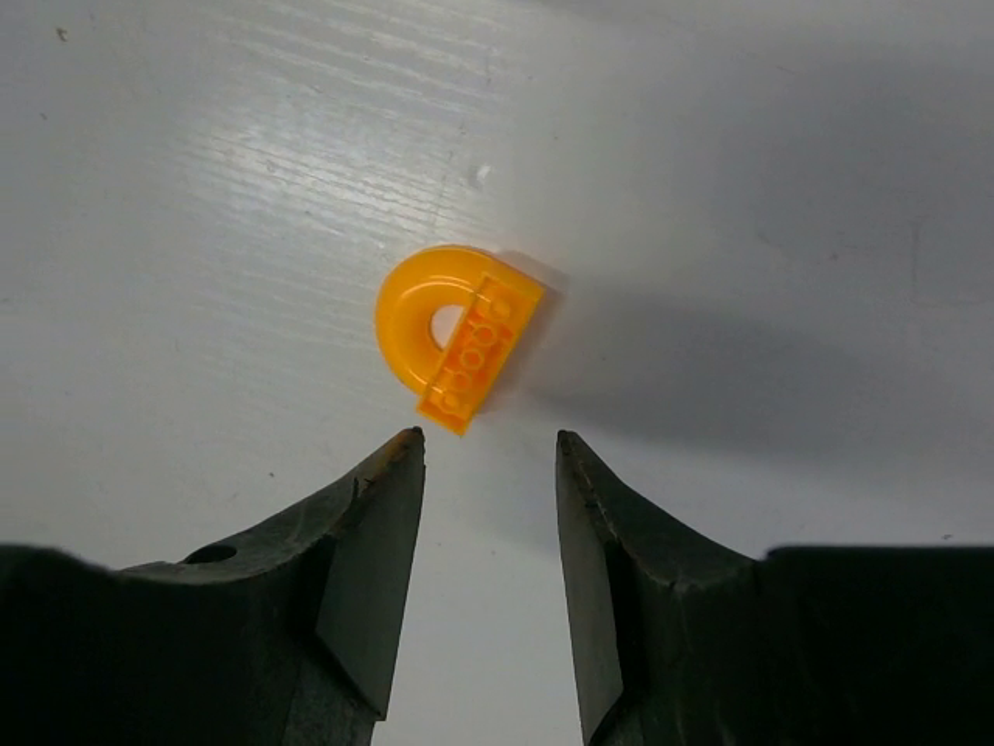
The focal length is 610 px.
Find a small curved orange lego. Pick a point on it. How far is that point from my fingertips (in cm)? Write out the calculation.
Where the fingertips would meet: at (487, 446), depth ≈ 14.9 cm
Small curved orange lego: at (499, 299), depth ≈ 15.8 cm
Forward = object depth − fingertip depth = 15.8 − 14.9 = 0.9 cm
Right of the fingertips ≈ 0.3 cm
Down from the fingertips ≈ -3.7 cm
Total distance = √(forward² + right² + down²) = √(0.9² + 0.3² + (-3.7)²) = 3.8 cm
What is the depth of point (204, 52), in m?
0.15
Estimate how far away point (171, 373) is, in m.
0.19
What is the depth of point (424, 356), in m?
0.17
